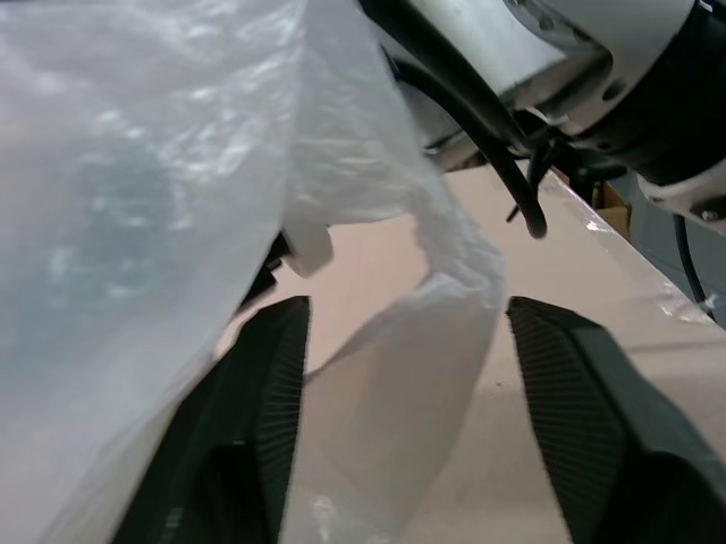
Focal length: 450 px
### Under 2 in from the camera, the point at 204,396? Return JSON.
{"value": false}

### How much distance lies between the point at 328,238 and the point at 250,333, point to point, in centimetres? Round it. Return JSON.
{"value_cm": 4}

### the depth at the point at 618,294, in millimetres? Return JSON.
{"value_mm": 278}

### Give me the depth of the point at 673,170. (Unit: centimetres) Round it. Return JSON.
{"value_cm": 16}

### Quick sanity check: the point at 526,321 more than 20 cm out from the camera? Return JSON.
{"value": false}

